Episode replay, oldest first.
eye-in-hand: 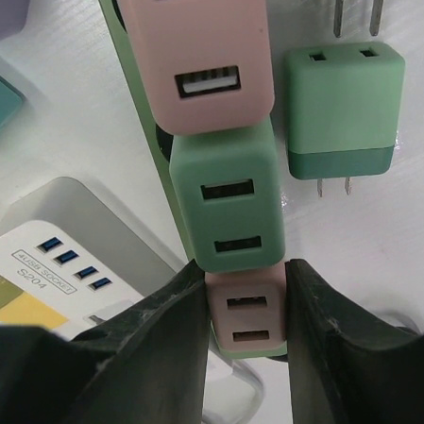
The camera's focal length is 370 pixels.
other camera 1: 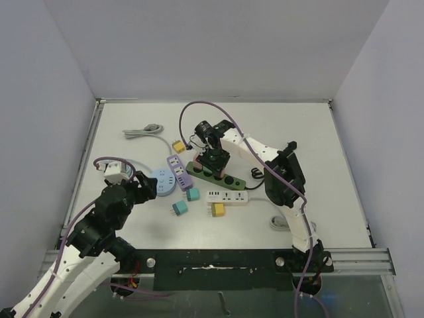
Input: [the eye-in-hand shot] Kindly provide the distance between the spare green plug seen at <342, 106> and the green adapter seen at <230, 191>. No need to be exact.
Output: 6 cm.
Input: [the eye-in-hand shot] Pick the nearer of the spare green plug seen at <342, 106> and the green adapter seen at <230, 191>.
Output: The green adapter.
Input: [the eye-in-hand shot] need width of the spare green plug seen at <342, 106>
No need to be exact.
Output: 4 cm.
